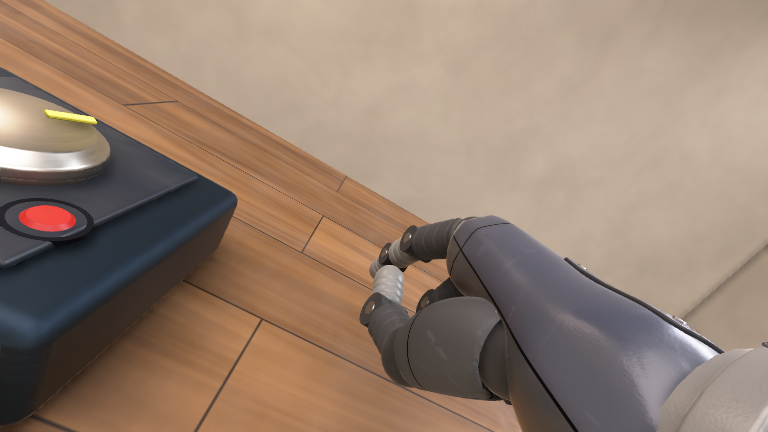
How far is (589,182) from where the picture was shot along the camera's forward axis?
66.51 inches

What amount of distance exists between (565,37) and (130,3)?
74.93 inches

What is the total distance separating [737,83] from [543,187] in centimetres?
90.1

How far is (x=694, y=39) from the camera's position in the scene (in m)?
1.45

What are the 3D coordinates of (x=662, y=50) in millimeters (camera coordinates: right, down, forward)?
(1200, -713, 1470)

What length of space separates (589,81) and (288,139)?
4.648 feet

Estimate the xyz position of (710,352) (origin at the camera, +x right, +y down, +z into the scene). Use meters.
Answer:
(0.065, 0.027, 0.068)

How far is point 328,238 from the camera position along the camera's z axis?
343 mm

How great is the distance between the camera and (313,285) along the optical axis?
267 millimetres

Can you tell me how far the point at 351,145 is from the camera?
1.68 metres

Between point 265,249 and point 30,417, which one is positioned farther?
point 265,249

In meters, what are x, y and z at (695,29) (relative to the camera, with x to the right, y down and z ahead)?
(1.312, -0.785, 1.437)

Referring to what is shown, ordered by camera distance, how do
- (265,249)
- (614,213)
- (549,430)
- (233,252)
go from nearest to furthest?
(549,430) → (233,252) → (265,249) → (614,213)

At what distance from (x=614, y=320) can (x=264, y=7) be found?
5.841ft

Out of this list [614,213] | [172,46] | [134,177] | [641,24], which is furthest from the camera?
[614,213]

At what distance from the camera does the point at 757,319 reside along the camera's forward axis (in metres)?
1.64

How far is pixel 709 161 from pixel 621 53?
2.299 feet

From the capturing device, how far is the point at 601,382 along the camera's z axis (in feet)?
0.21

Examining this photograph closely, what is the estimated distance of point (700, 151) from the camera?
1.61m

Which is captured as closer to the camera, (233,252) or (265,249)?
(233,252)

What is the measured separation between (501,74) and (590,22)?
40.2 cm

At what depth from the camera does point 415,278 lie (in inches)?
14.64

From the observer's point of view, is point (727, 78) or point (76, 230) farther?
point (727, 78)
